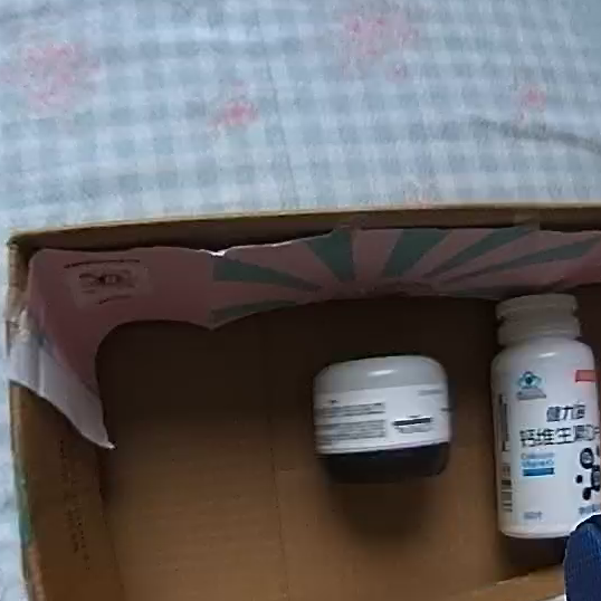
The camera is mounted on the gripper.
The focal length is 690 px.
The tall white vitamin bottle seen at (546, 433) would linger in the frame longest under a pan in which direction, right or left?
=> right
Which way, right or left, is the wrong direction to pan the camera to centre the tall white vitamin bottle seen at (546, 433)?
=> left
